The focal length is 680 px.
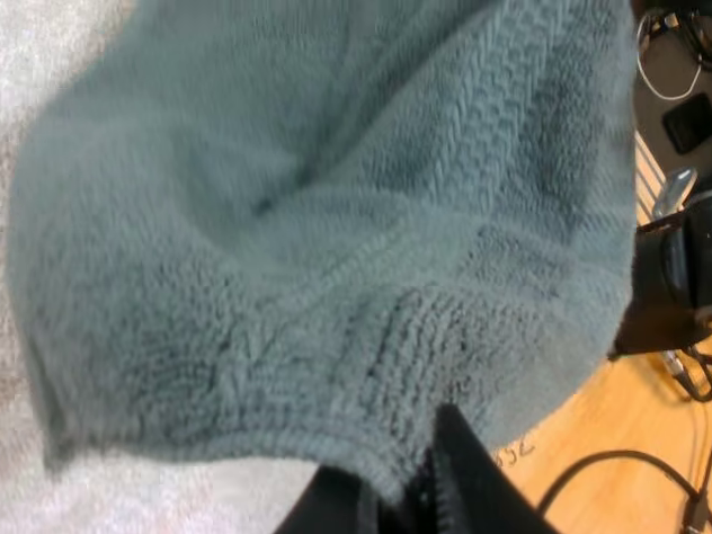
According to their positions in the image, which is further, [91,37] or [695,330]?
[695,330]

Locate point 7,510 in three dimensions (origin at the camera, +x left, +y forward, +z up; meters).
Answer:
(0.170, 0.338, -0.119)

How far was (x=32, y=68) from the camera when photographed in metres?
0.39

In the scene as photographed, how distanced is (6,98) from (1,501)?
209 mm

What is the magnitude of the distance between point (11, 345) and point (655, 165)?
54.8 centimetres

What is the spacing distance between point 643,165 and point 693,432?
239 millimetres

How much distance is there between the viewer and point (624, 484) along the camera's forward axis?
1.781ft

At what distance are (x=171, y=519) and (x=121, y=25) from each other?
285 millimetres

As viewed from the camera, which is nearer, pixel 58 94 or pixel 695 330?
pixel 58 94

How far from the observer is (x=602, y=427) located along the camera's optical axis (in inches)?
21.41

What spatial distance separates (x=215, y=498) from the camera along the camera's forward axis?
0.39 m

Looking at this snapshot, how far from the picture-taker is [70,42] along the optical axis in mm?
400

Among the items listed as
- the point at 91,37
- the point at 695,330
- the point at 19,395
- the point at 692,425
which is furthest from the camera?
the point at 692,425

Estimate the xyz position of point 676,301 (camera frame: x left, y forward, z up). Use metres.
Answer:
(-0.234, 0.500, -0.025)

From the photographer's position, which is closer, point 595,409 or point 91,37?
point 91,37

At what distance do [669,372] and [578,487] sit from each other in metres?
0.15

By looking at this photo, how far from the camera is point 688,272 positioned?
499 mm

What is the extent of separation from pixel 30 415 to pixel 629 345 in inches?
16.98

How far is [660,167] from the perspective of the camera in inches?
25.60

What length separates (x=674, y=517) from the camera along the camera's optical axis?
0.56 m

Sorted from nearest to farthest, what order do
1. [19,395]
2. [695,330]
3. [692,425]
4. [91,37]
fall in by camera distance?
1. [19,395]
2. [91,37]
3. [695,330]
4. [692,425]

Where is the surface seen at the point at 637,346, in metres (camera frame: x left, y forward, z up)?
(-0.225, 0.548, -0.064)

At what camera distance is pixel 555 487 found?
0.51 meters
